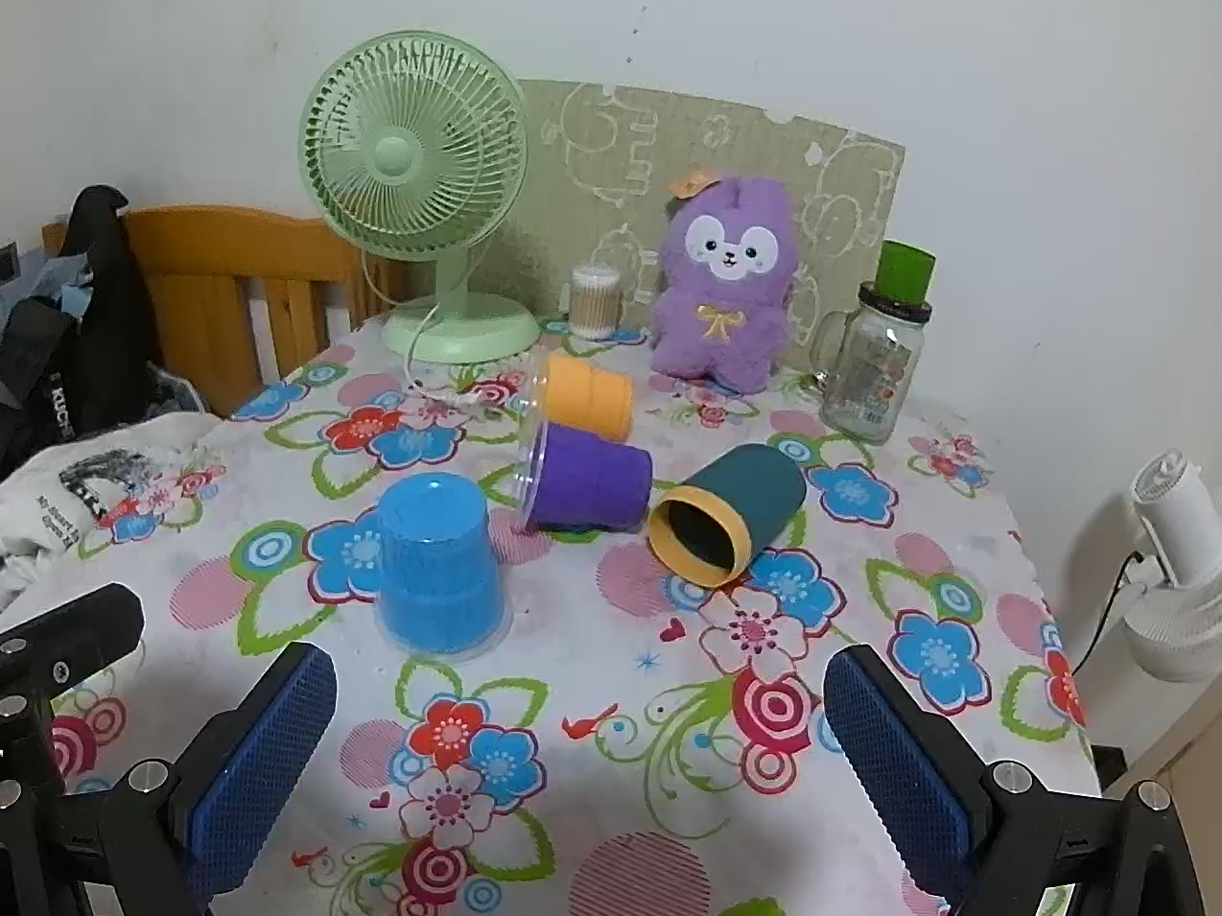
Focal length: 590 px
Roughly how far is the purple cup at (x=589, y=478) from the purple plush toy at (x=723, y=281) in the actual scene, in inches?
Somewhere around 11.4 inches.
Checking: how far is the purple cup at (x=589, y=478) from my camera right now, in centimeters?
Its depth is about 35.1 centimeters.
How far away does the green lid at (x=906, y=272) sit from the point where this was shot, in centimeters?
43.4 centimeters from the camera.
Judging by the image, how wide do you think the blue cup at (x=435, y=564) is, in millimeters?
It's about 60 millimeters across.
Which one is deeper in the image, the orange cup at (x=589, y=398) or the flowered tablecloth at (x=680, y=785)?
The farther one is the orange cup.
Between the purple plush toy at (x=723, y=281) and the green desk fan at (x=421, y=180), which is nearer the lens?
The green desk fan, it seems.
